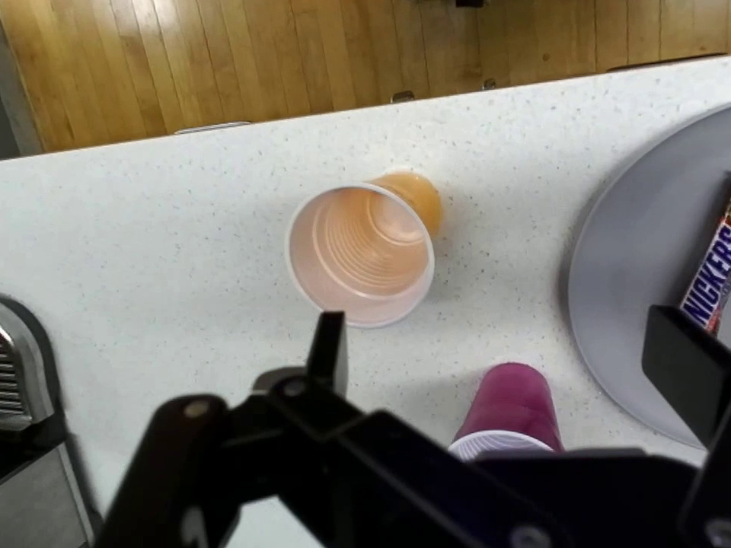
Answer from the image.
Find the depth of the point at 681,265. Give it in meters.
0.380

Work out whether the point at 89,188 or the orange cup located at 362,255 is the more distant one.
point at 89,188

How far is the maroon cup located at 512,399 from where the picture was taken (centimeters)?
38.6

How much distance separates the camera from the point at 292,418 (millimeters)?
104

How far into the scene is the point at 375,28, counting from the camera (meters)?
1.223

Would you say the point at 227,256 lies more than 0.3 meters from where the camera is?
yes

